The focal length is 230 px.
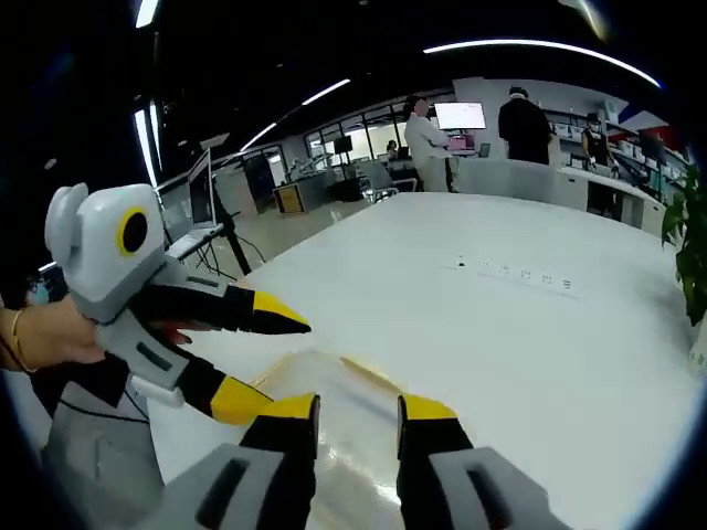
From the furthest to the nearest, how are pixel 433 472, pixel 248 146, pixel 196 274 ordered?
pixel 248 146
pixel 196 274
pixel 433 472

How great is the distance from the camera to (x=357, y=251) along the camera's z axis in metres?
0.559

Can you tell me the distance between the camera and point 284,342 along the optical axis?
330 mm

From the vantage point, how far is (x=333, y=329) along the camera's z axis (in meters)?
0.335

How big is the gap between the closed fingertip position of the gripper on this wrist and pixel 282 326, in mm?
86

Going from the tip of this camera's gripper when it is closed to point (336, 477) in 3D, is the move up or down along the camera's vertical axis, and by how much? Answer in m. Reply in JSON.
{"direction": "down", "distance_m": 0.119}

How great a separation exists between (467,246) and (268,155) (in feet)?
20.313

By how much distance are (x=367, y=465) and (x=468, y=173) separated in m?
1.007

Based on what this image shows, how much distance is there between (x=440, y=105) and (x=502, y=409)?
2.719 metres

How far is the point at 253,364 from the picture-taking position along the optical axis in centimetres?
30.0

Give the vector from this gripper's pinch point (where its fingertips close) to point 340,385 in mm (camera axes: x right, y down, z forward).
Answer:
(-29, 62, 120)

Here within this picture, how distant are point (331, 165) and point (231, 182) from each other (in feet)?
8.764

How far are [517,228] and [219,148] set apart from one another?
630.7 centimetres

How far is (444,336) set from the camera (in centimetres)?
27.5

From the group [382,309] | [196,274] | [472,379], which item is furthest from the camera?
[382,309]

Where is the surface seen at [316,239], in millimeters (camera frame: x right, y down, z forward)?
(-123, -139, 713)

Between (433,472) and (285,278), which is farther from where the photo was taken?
(285,278)

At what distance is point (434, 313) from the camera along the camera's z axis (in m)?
0.316

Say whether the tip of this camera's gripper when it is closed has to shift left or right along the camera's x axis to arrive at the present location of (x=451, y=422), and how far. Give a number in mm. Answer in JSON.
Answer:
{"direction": "right", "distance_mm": 29}

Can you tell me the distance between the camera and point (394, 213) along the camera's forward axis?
780mm

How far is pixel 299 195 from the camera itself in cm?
426.2

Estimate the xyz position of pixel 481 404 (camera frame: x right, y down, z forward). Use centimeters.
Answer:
(12.4, 12.0, 18.4)

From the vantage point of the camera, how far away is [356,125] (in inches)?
169.57

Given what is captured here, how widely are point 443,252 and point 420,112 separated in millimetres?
1788

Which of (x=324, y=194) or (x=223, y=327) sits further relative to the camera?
(x=324, y=194)

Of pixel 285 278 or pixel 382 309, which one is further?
pixel 285 278

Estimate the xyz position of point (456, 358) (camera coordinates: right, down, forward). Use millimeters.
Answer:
(116, 86, 241)
